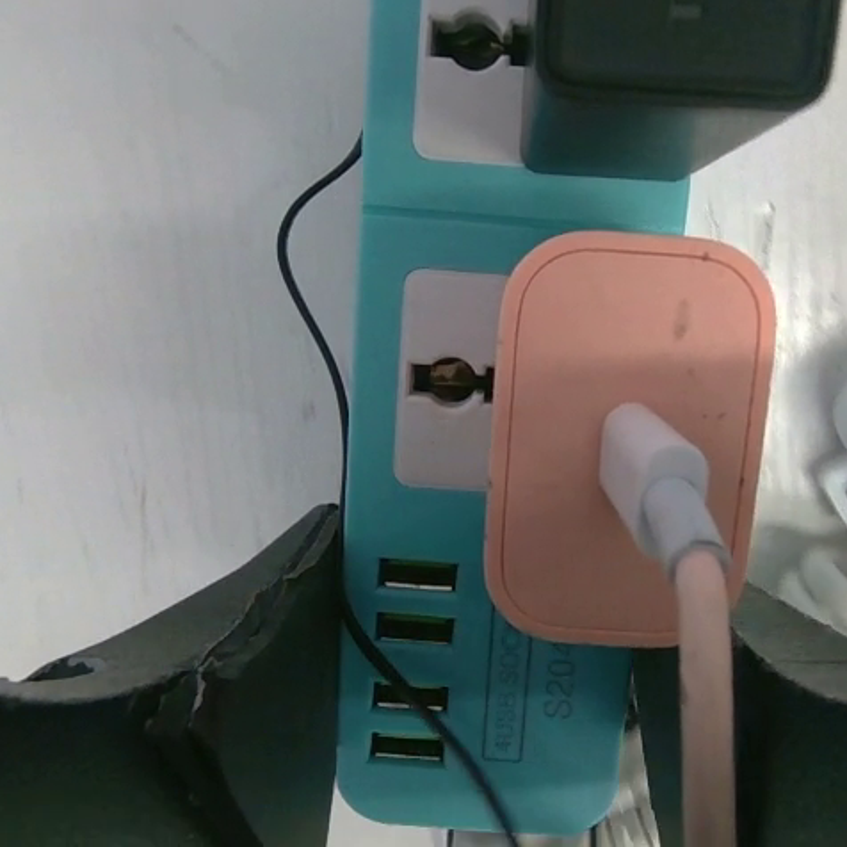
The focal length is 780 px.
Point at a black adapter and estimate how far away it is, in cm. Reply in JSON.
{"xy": [671, 72], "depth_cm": 7.8}
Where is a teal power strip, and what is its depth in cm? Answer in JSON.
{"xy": [531, 694], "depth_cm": 12.7}
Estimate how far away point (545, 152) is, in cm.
10.2
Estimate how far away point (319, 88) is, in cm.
16.3
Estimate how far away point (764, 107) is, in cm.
8.0
